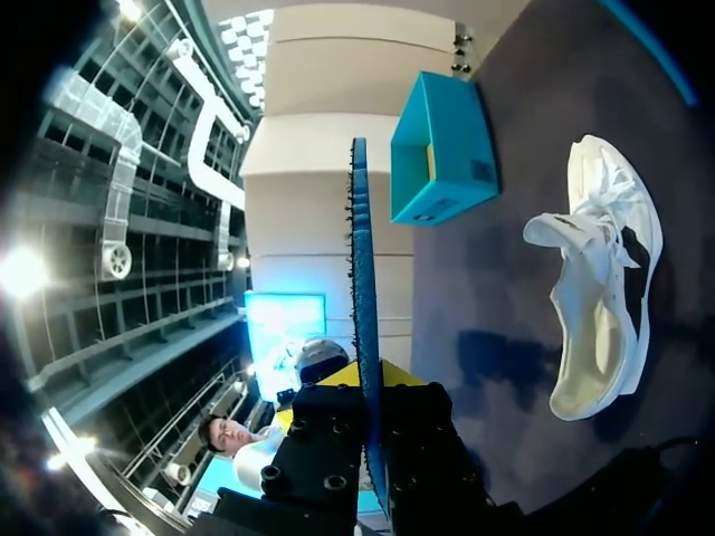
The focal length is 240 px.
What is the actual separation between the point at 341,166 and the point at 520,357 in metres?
1.626

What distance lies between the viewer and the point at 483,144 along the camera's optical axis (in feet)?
1.247

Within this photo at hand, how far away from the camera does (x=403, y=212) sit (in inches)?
23.32

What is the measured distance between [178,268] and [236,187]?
273.8 centimetres

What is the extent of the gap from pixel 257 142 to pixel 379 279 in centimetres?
160.4

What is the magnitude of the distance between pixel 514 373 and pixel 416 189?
2.026 ft

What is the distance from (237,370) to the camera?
6405mm

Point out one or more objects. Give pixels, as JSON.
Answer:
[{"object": "insole", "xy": [360, 280]}]

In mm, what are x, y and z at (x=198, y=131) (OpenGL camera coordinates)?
(-3720, 3064, -3263)

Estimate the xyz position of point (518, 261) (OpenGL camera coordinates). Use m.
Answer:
(0.251, 0.022, -0.350)

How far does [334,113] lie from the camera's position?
1.777 meters

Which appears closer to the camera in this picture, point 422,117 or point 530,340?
point 530,340

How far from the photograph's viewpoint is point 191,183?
409.2 cm

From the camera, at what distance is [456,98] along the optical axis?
376 mm

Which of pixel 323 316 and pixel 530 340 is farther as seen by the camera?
pixel 323 316

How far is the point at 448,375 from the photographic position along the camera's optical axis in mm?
610

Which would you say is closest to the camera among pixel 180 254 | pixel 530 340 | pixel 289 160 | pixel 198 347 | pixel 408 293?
pixel 530 340

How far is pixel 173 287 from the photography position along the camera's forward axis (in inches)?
168.78
